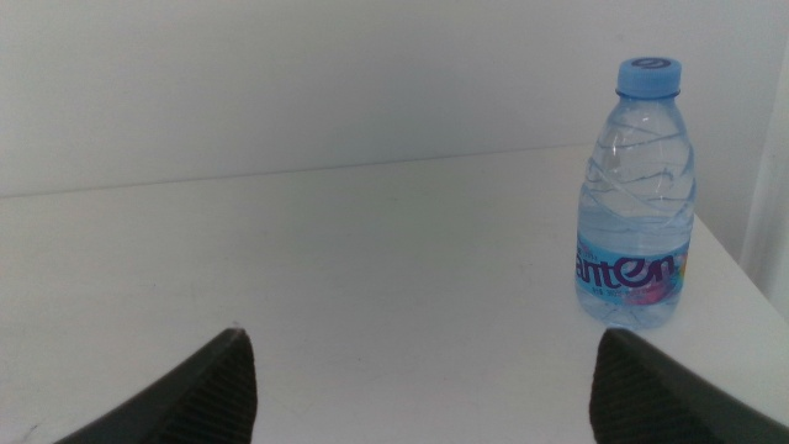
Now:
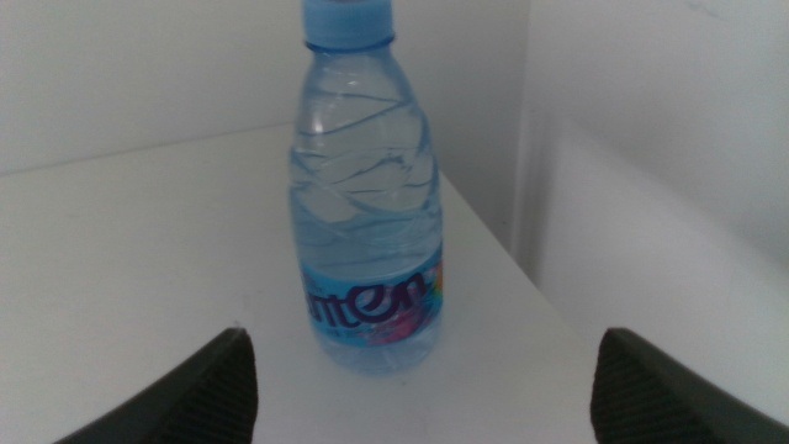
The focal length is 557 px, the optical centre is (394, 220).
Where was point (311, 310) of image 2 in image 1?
[582, 273]
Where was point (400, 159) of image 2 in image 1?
[670, 174]
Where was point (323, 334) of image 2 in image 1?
[588, 293]
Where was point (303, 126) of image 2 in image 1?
[603, 145]
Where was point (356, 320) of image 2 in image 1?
[618, 282]
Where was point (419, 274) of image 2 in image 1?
[671, 257]
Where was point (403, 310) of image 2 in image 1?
[655, 281]
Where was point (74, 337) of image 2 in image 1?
[407, 274]
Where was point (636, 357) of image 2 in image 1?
on the gripper
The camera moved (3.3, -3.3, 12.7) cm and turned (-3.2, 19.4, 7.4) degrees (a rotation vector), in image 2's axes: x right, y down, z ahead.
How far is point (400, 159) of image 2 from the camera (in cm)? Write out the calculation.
Same point in image 1: (670, 174)
Lens distortion: small
Without the rotation = (670, 174) rotated by (3.2, -19.4, -7.4) degrees = (454, 128)
Parallax in x = 454 - 400 = 54 px
Pixels from centre = 454 - 394 = 60 px
Depth = (focal length * move right - pixels from centre * move ahead) / parallax = (557 * 3.3 - 60 * 12.7) / 54 = (1838.1 - 762) / 54 = 1076.1 / 54 = 19.9 cm
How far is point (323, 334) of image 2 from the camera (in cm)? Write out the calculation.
Same point in image 1: (588, 293)
Lens distortion: small
Without the rotation = (588, 293) rotated by (3.2, -19.4, -7.4) degrees = (397, 246)
Parallax in y = 246 - 334 = -88 px
Pixels from centre = 246 - 220 = 26 px
Depth = (focal length * move down - pixels from centre * move ahead) / parallax = (557 * (-3.3) - 26 * 12.7) / (-88) = (-1838.1 - 330.2) / (-88) = -2168.3 / (-88) = 24.6 cm
